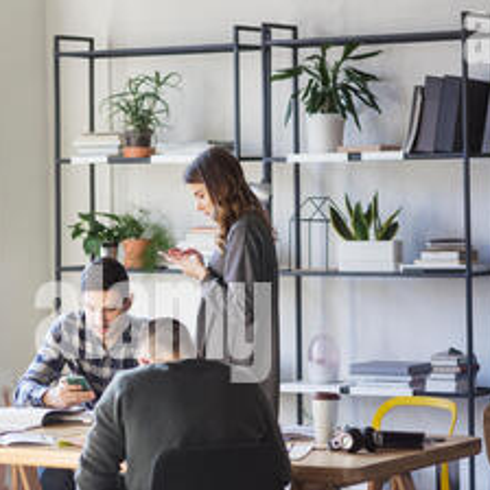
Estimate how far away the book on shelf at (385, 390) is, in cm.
655.5
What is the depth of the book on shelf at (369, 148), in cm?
658.6
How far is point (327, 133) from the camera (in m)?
6.72
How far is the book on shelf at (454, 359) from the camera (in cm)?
648.8
